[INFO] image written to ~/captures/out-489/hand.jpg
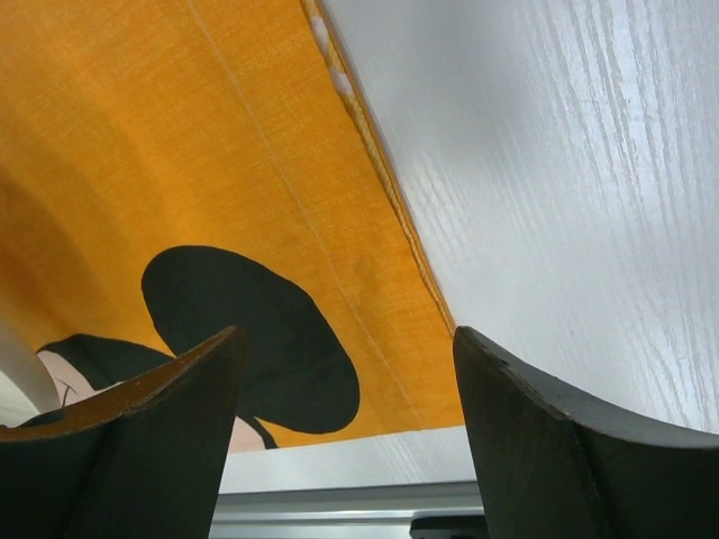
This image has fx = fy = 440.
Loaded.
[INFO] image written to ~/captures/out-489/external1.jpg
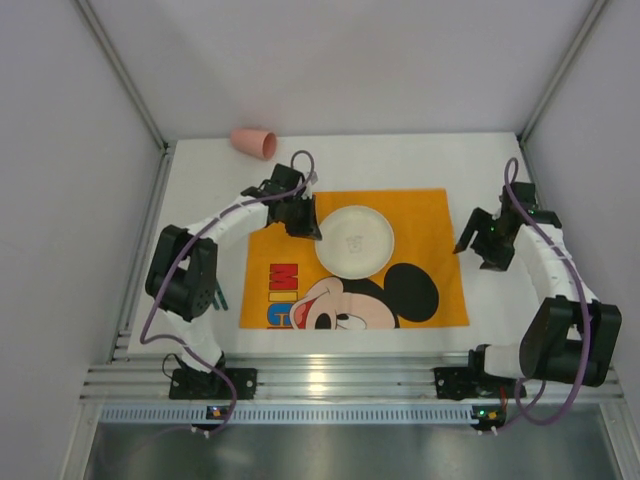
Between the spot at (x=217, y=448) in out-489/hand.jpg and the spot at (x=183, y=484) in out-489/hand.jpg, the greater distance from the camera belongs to the spot at (x=217, y=448) in out-489/hand.jpg.
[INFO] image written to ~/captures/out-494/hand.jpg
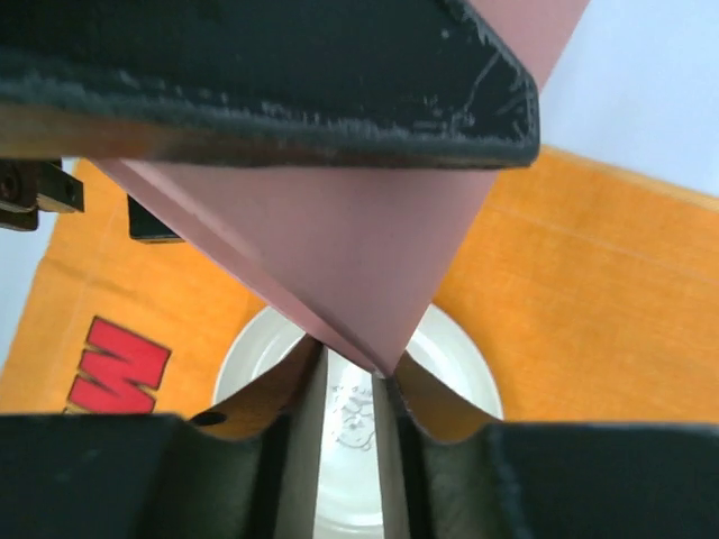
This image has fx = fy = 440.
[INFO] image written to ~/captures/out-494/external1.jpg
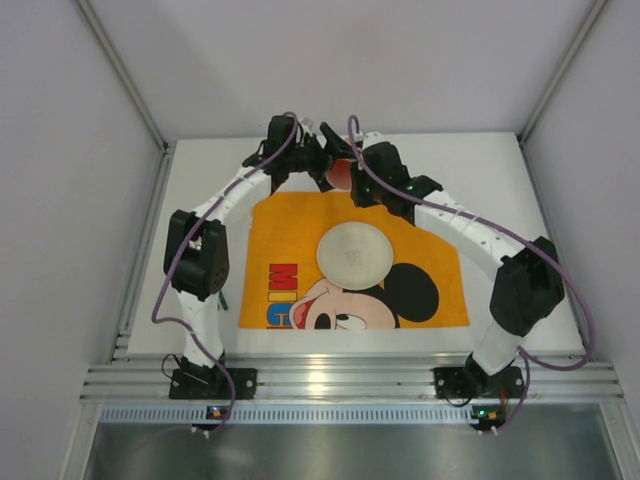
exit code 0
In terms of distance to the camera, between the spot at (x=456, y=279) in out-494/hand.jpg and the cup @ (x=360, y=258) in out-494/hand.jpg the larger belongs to the spot at (x=456, y=279) in out-494/hand.jpg.
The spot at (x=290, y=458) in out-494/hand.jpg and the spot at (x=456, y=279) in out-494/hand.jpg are 25.8 centimetres apart.
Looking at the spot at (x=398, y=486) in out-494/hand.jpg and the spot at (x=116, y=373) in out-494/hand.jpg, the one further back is the spot at (x=116, y=373) in out-494/hand.jpg.
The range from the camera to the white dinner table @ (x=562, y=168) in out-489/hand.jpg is 18.7 centimetres.
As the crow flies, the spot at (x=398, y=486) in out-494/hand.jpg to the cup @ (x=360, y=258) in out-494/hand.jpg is 3.6 centimetres.
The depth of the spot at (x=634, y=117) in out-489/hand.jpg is 17.0 centimetres.
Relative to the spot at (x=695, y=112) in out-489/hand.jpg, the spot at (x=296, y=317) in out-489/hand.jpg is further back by 10.2 centimetres.
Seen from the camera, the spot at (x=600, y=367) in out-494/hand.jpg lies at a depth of 29.0 centimetres.
